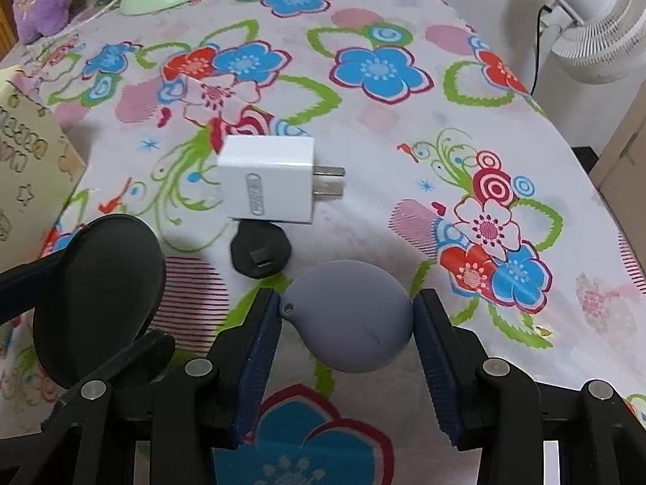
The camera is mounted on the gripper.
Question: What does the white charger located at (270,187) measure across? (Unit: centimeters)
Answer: 4.3 cm

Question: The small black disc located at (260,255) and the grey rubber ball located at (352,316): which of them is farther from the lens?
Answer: the small black disc

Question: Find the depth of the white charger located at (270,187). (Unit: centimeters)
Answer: 16.8 cm

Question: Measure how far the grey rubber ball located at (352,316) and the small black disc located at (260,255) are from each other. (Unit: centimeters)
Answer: 7.6 cm

